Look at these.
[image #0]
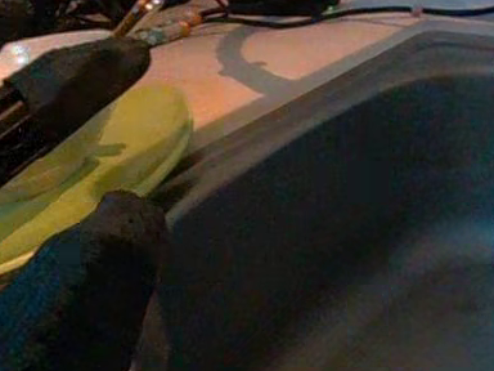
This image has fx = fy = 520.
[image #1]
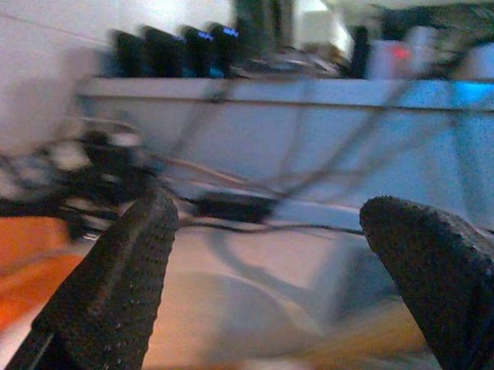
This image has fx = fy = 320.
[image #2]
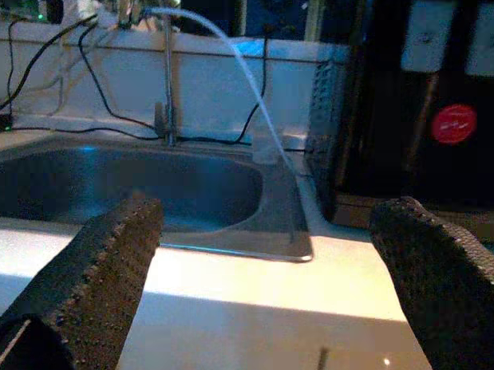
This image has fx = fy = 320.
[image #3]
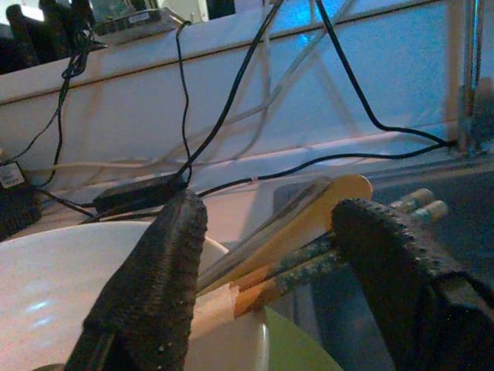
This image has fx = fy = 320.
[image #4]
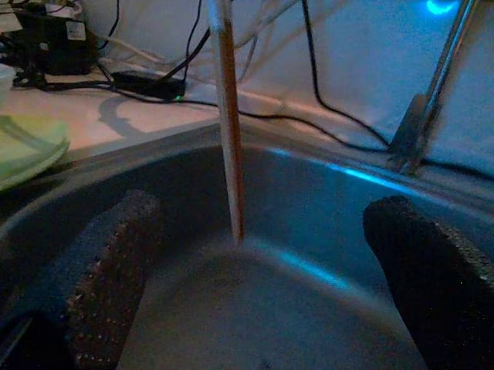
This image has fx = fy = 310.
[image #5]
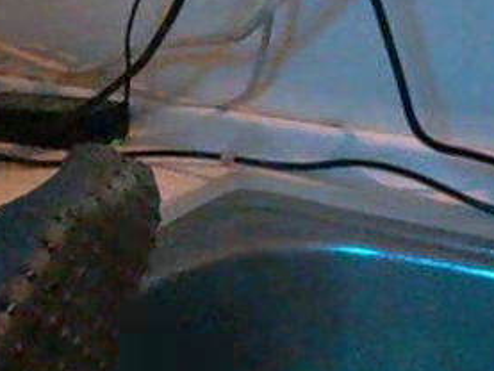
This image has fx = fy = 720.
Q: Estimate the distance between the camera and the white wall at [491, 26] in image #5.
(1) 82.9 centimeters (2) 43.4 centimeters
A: 2
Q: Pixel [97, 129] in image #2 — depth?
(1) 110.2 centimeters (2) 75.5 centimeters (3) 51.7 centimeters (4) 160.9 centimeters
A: 2
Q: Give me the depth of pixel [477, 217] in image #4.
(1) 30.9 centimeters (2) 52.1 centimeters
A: 1
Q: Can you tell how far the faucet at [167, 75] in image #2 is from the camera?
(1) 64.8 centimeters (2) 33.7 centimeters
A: 1
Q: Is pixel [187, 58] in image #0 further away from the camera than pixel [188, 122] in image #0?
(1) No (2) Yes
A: 2
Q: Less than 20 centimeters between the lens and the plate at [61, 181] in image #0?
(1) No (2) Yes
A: 1
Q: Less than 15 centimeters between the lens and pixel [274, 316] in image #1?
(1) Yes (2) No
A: 2
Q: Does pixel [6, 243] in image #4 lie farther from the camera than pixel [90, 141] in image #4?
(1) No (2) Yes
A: 1
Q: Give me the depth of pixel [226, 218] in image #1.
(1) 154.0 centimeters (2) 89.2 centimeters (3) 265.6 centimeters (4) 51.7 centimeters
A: 4
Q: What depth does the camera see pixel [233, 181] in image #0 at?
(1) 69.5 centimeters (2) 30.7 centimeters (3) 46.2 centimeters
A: 2
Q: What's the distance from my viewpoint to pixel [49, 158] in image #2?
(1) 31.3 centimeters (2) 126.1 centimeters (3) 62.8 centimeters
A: 3
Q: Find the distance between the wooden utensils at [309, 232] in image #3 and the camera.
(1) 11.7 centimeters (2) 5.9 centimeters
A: 1
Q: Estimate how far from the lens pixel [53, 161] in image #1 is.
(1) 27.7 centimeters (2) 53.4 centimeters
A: 2
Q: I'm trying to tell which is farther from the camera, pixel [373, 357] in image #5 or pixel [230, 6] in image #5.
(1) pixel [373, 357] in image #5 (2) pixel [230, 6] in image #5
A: 2
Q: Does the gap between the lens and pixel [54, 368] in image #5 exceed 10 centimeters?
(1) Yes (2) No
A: 2
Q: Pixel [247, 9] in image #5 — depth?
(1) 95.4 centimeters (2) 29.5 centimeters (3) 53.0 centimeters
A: 3
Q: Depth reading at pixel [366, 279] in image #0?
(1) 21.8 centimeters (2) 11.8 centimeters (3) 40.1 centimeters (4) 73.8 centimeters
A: 3
